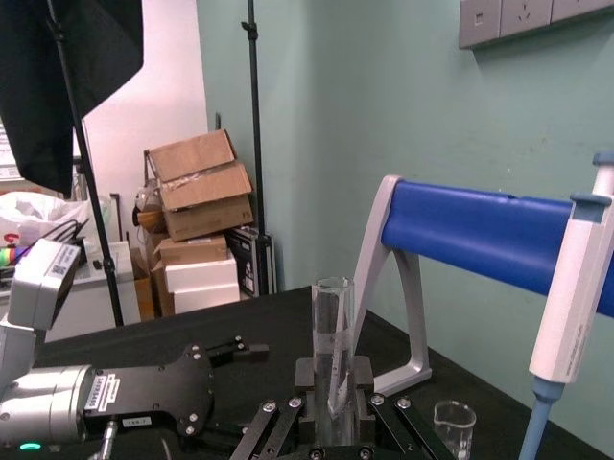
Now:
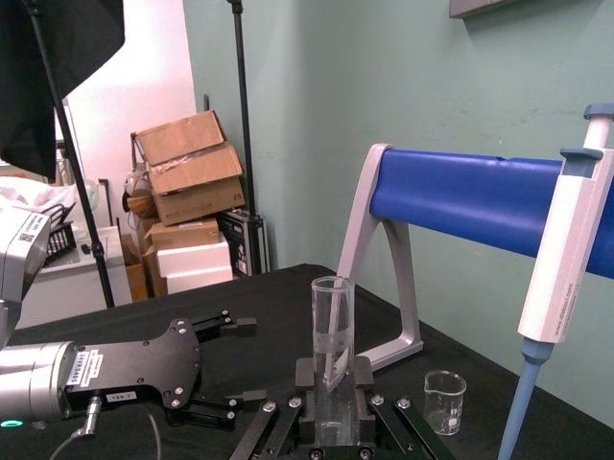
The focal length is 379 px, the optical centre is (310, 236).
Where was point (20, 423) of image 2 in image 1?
[38, 446]
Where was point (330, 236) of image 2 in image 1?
[338, 256]
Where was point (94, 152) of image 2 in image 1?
[107, 168]
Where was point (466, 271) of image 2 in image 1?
[474, 296]
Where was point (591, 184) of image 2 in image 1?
[600, 229]
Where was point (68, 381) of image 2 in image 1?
[86, 405]
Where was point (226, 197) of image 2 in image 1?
[235, 215]
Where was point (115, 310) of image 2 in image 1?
[126, 328]
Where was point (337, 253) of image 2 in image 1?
[344, 273]
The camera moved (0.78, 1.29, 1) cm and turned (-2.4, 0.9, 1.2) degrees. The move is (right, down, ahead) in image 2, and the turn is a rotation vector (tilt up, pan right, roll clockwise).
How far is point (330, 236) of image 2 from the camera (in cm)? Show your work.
Same point in image 1: (338, 256)
Lens distortion: small
With the camera's turn undone = (338, 256) rotated by (2.4, -0.9, -1.2) degrees = (332, 240)
Parallax in y = 240 - 236 = 4 px, too small to triangulate
Depth by eye ≈ 130.7 cm
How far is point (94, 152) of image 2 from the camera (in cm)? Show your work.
Same point in image 1: (107, 168)
Lens distortion: small
With the camera's turn undone = (107, 168) rotated by (2.4, -0.9, -1.2) degrees = (96, 155)
Parallax in y = 155 - 152 = 3 px, too small to triangulate
Depth by eye ≈ 226.7 cm
